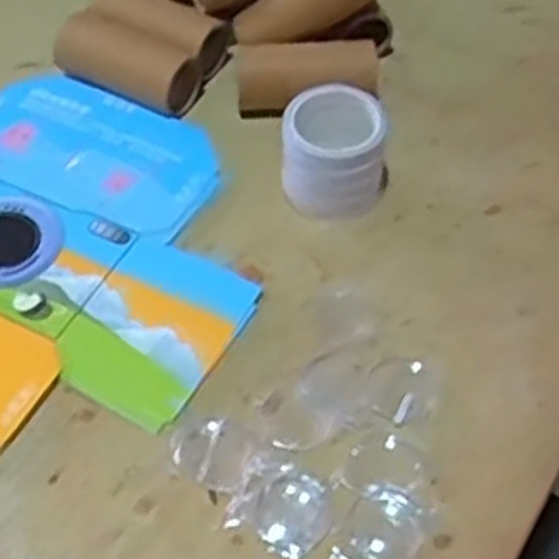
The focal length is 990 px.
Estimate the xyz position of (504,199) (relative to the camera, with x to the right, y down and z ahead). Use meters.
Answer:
(0.111, -0.039, 0.493)

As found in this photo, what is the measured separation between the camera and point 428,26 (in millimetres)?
570

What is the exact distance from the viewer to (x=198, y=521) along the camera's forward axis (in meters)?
0.389

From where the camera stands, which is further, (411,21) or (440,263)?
(411,21)

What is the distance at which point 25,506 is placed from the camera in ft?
1.286

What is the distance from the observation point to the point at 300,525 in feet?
1.256

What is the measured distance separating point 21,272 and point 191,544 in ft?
0.501

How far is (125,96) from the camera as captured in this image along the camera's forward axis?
0.525 metres

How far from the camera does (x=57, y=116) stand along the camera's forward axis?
1.692 ft

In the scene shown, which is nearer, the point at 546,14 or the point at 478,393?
the point at 478,393

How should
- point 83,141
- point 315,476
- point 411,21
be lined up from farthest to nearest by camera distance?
point 411,21 > point 83,141 > point 315,476

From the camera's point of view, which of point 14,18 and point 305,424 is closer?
point 305,424

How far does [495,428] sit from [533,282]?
0.278 ft

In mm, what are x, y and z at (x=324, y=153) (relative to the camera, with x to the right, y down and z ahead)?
(20, -57, 453)

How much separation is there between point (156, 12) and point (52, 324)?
0.630 ft

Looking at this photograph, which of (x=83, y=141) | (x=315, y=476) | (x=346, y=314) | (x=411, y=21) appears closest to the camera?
(x=315, y=476)

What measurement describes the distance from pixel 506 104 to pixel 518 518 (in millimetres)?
248

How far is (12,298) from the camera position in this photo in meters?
0.447

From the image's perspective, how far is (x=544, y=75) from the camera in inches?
22.01

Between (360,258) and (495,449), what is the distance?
0.112m

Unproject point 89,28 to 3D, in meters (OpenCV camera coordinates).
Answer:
(-0.100, -0.131, 0.528)

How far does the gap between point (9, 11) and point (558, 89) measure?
0.315 m

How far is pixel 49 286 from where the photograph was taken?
0.449 metres
